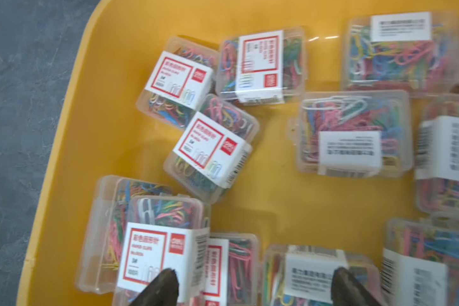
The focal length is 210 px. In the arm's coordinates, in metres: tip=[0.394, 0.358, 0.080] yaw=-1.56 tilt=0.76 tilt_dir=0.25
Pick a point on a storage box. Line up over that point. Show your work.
Storage box: at (55, 198)
Going straight down, the gripper lands at: (269, 261)
Error right in the picture ≈ -0.128 m
Error up in the picture ≈ 0.034 m
Picture right, in the arm's axes = (cos(yaw), sin(yaw)) = (cos(-1.56), sin(-1.56)) = (0.011, -1.000)
Picture up, in the arm's axes = (-sin(yaw), cos(yaw)) = (1.000, 0.011)
Move = error right * picture right + error up * picture up = -0.128 * (0.011, -1.000) + 0.034 * (1.000, 0.011) = (0.033, 0.128) m
New position = tip + move = (0.394, 0.358) + (0.033, 0.128) = (0.427, 0.486) m
Length of the move = sqrt(0.033^2 + 0.128^2) = 0.132 m
Lined up before the move (within 0.02 m)? 0.132 >= 0.02, so no
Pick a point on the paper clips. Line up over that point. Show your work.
Paper clips: at (229, 274)
Going straight down, the gripper lands at: (269, 261)
Error right in the picture ≈ -0.027 m
Error up in the picture ≈ -0.008 m
Picture right, in the arm's axes = (cos(yaw), sin(yaw)) = (cos(-1.56), sin(-1.56)) = (0.011, -1.000)
Picture up, in the arm's axes = (-sin(yaw), cos(yaw)) = (1.000, 0.011)
Move = error right * picture right + error up * picture up = -0.027 * (0.011, -1.000) + (-0.008) * (1.000, 0.011) = (-0.008, 0.027) m
New position = tip + move = (0.394, 0.358) + (-0.008, 0.027) = (0.386, 0.385) m
Length of the move = sqrt((-0.008)^2 + 0.027^2) = 0.028 m
Lined up before the move (within 0.02 m)? 0.028 >= 0.02, so no
